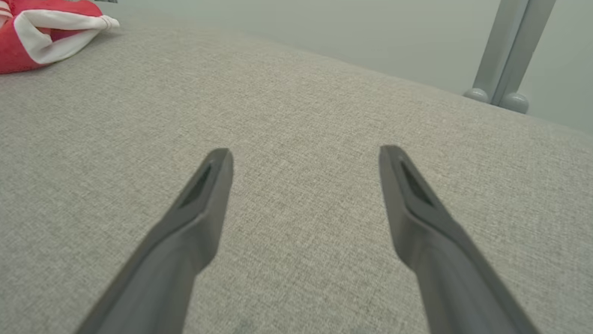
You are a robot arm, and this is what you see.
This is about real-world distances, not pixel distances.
<question>Can you measure the point at 541,192 to the point at 432,217? Reply in plain English.</question>
<answer>Looks like 181 mm.</answer>
<question>ok so the point at 344,91 and the point at 515,7, which one is further away from the camera in this shot
Reply in plain English.</question>
<answer>Looks like the point at 515,7.</answer>
<question>Check whether the distance from the camera to the point at 297,12 is below 300 mm.</question>
<answer>No.</answer>
<question>Need to know the nearer one: the point at 432,217 or the point at 15,60. Reply in plain English.</question>
<answer>Looks like the point at 432,217.</answer>
<question>How much farther away does the point at 541,192 sit than the point at 97,283? Reply in plain English.</question>
<answer>I'd say 59 mm.</answer>
